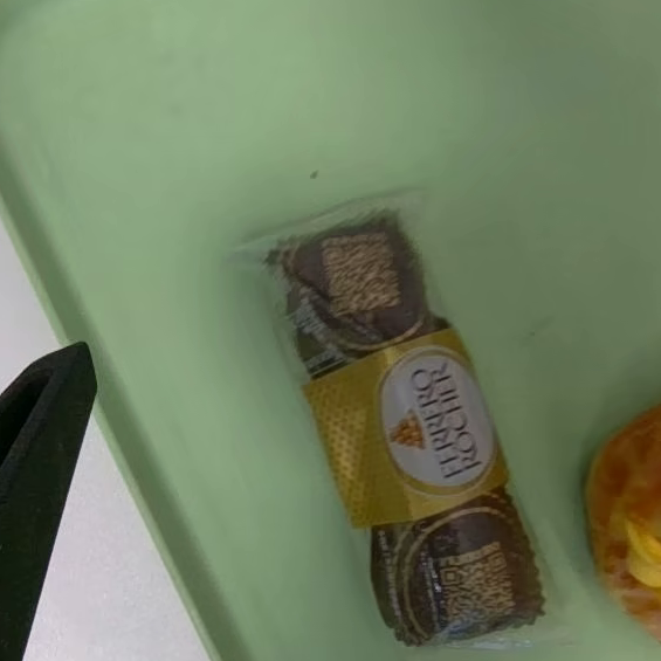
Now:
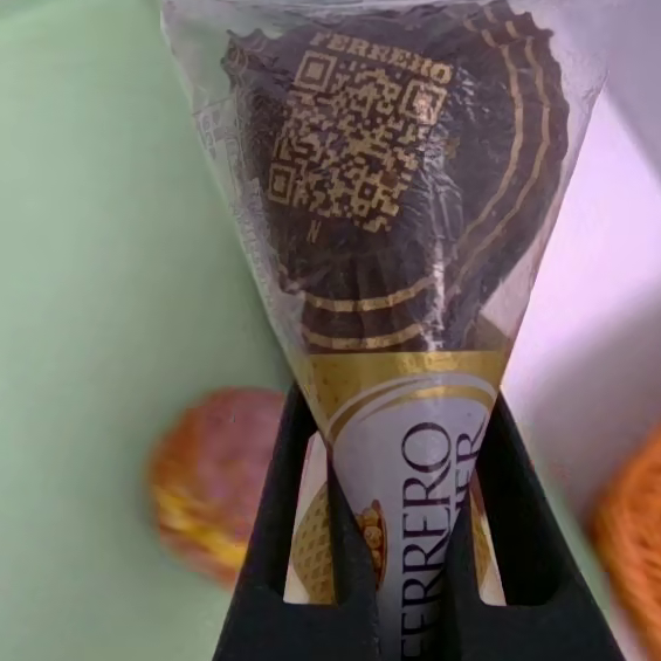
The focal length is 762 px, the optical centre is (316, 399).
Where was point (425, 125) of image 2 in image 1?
moved
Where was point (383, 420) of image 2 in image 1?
moved
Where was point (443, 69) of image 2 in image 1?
moved
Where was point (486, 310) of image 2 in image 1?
moved
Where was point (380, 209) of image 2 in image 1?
moved
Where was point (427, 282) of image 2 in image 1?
moved
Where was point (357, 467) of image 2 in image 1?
moved
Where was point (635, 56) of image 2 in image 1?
out of view
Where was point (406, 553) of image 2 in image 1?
moved
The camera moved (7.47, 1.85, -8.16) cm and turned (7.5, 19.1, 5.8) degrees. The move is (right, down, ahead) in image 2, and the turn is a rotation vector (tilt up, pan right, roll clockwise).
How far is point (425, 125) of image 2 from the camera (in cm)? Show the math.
Same point in image 1: it moved, so can't triangulate
Estimated depth ≈ 7.9 cm
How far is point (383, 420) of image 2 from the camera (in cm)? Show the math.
Same point in image 1: it moved, so can't triangulate
Estimated depth ≈ 8.0 cm
